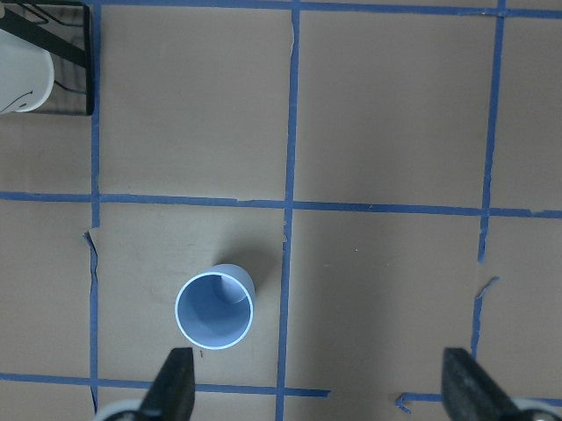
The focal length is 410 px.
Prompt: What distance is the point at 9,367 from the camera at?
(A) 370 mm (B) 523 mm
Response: (B) 523 mm

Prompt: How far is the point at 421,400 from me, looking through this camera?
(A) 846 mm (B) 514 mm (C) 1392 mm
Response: (B) 514 mm

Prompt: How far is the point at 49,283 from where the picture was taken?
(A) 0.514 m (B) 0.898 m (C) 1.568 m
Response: (A) 0.514 m

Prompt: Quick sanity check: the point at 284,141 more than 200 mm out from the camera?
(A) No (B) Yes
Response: (B) Yes

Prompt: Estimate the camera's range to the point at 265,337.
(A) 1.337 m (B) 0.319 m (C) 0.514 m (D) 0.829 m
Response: (C) 0.514 m

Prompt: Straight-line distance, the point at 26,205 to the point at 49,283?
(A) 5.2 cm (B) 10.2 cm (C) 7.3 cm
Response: (B) 10.2 cm

